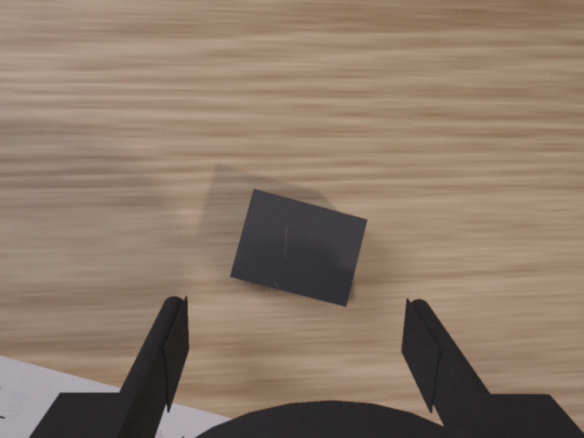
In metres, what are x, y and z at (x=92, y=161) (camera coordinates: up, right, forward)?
(0.025, -0.087, 0.210)

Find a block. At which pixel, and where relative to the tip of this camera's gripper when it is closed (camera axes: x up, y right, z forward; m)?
[298, 247], offset (0.028, 0.001, 0.010)

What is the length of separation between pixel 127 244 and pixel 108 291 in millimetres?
22

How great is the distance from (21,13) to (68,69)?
33 millimetres

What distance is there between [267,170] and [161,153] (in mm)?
48

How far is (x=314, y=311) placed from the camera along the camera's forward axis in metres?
0.214

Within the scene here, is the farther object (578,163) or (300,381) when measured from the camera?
(578,163)

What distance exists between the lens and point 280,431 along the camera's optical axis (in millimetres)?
71

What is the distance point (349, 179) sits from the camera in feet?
0.723

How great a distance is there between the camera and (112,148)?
0.695ft

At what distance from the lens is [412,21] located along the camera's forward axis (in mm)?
230

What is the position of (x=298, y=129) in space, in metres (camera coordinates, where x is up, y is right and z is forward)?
(0.041, 0.003, 0.220)

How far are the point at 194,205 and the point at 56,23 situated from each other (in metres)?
0.102

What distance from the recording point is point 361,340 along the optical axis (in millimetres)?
215

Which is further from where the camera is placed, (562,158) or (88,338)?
(562,158)

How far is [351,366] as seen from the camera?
21.3cm

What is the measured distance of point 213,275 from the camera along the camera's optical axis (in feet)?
0.693
